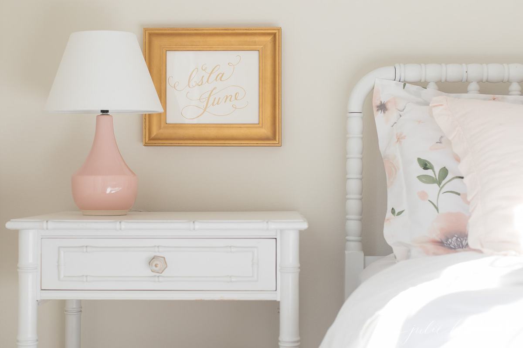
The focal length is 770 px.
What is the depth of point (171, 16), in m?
2.092
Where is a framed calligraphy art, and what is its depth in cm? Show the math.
Position in the image: (214, 86)
Edge pixels: (152, 81), (280, 90)
Size in pixels = √((280 - 152)² + (90 - 81)²) = 128 px
Physical size ≈ 34.6 cm
Distance from the camera = focal length · physical size / size in pixels = 770 · 34.6 / 128 = 208.1 cm
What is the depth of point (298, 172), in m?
2.085
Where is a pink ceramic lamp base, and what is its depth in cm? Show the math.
Position in the image: (104, 176)
Edge pixels: (104, 114), (104, 215)
Size in pixels = 215 - 114 = 101 px
Physical size ≈ 24.5 cm
Distance from the camera = focal length · physical size / size in pixels = 770 · 24.5 / 101 = 186.8 cm
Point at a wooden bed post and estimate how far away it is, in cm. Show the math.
Position in the image: (357, 175)
Edge pixels: (346, 298), (365, 75)
Size in pixels = √((365 - 346)² + (298 - 75)²) = 224 px
Physical size ≈ 57.7 cm
Distance from the camera = focal length · physical size / size in pixels = 770 · 57.7 / 224 = 198.3 cm
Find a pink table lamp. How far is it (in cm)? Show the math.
Position in the image: (103, 93)
Edge pixels: (102, 31), (105, 214)
Size in pixels = √((105 - 102)² + (214 - 31)²) = 183 px
Physical size ≈ 43.9 cm
Distance from the camera = focal length · physical size / size in pixels = 770 · 43.9 / 183 = 184.7 cm
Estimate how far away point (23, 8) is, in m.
2.103
